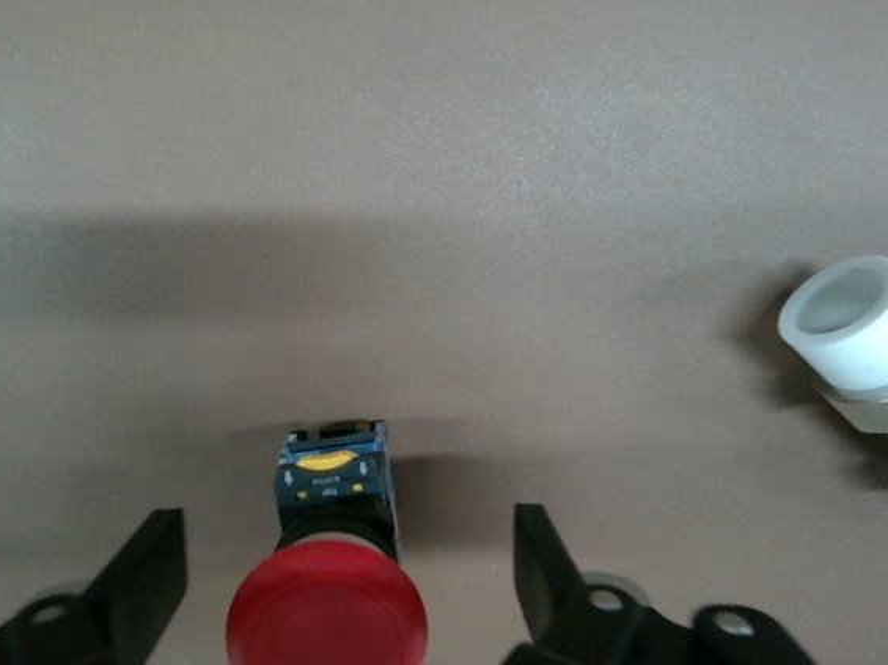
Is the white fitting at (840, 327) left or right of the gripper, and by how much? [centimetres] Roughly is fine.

right 13 centimetres

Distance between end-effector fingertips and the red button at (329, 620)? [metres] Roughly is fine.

0.05 metres

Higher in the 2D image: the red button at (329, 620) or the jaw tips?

the jaw tips

